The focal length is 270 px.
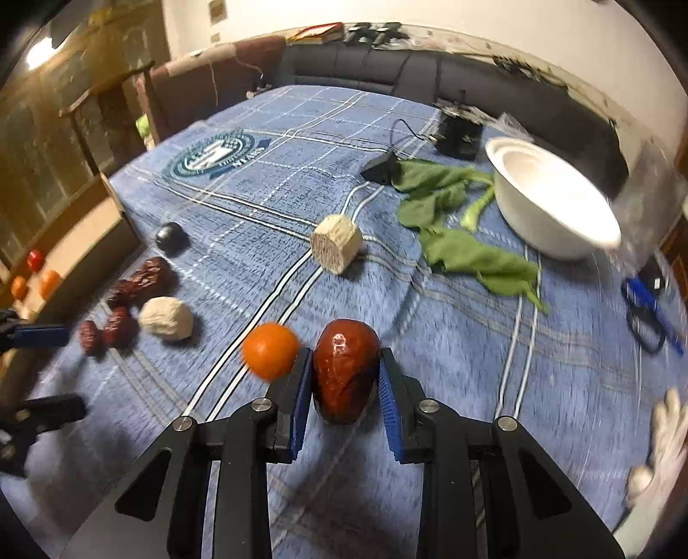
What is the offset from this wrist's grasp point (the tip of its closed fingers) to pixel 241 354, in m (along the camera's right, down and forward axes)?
(-0.058, 0.002, 0.009)

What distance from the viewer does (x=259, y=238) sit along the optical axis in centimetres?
18.9

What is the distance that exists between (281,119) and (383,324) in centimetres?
36.2

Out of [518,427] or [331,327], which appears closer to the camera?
[518,427]

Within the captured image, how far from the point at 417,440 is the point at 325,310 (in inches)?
3.85

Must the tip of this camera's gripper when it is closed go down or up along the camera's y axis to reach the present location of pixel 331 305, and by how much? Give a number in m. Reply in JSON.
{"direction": "up", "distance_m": 0.026}

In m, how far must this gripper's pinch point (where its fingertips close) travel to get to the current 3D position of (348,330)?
0.03

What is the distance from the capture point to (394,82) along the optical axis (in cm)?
87.5

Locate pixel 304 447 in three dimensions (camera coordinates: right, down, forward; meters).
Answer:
(-0.018, 0.076, 0.109)

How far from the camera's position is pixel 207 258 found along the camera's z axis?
0.588ft

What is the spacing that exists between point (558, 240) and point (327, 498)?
0.22 m

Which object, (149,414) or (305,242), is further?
(305,242)

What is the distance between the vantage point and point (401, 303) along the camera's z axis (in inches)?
5.97

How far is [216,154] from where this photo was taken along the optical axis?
0.29m

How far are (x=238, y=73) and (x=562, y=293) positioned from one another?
5.639 feet

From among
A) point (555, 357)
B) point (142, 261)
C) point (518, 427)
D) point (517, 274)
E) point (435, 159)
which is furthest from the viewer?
point (435, 159)

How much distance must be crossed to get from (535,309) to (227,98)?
168.8 cm

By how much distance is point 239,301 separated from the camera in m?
0.16

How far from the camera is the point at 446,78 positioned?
29.43 inches

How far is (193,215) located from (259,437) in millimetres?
217

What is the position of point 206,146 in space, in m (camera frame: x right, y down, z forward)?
(-0.195, -0.203, 0.306)

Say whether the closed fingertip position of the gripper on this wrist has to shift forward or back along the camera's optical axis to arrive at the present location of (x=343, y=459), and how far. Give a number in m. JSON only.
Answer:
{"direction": "back", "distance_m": 0.024}

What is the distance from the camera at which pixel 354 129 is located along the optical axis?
1.011ft

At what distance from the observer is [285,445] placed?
64 mm

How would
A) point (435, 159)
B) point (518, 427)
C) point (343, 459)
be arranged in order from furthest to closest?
point (435, 159) > point (343, 459) > point (518, 427)

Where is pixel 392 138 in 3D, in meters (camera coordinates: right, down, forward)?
(0.063, -0.185, 0.289)

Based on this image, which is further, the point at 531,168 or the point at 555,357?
the point at 531,168
